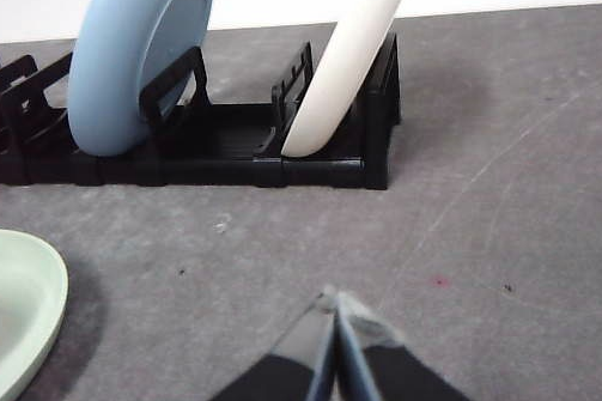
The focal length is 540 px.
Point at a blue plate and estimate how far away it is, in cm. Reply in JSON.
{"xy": [143, 29], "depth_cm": 34.0}
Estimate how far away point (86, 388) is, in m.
0.270
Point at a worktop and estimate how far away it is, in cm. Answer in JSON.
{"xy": [542, 213], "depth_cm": 34.5}
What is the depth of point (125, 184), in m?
0.438
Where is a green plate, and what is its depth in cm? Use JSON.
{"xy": [5, 321], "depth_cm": 31.7}
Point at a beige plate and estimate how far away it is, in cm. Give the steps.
Pixel: (358, 24)
Opposite edges: (335, 27), (381, 47)
Apparent size = √((381 − 335)² + (47 − 27)²) = 50 px
Physical size ≈ 2.9 cm
Distance from the camera = focal length × physical size / apparent size = 540 × 2.9 / 50 = 31.3 cm
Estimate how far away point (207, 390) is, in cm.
26.1
